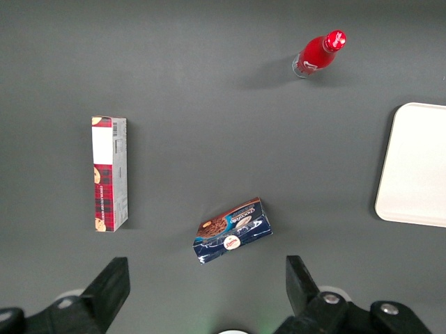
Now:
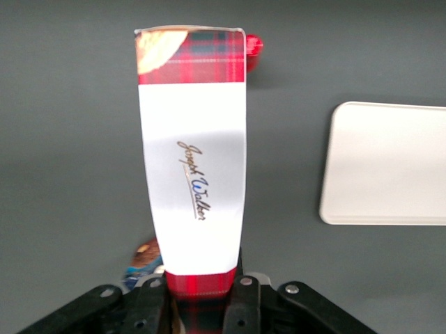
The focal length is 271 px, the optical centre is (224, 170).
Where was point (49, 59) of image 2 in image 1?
[150, 52]
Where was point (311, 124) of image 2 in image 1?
[371, 122]
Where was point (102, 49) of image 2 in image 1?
[193, 45]
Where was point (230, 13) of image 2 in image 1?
[305, 19]
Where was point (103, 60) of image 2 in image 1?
[192, 55]
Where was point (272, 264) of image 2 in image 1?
[321, 253]
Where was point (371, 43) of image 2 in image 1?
[438, 49]
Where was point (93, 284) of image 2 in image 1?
[156, 251]
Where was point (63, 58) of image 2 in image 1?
[161, 51]
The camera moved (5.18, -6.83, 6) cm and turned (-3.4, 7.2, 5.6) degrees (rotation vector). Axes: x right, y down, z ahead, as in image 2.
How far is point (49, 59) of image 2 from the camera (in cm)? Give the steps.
In image 1: (150, 52)
Lens distortion: small
Without the rotation = (150, 52) rotated by (3.4, -7.2, -5.6) degrees = (96, 36)
Parallax in x = 96 - 49 = 47 px
Pixels from centre = 96 - 224 = -128 px
Depth = (focal length × move right - pixels from centre × move ahead) / parallax = (271 × 5.18 - (-128) × 6) / 47 = (1403.78 - (-768)) / 47 = 2171.78 / 47 = 46.2 cm
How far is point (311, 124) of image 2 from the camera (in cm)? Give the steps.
In image 1: (371, 122)
Lens distortion: small
Without the rotation = (371, 122) rotated by (3.4, -7.2, -5.6) degrees = (325, 96)
Parallax in y = 96 - 124 = -28 px
Pixels from centre = 96 - 170 = -74 px
Depth = (focal length × move down - pixels from centre × move ahead) / parallax = (271 × (-6.83) - (-74) × 6) / (-28) = (-1850.93 - (-444)) / (-28) = -1406.93 / (-28) = 50.2 cm
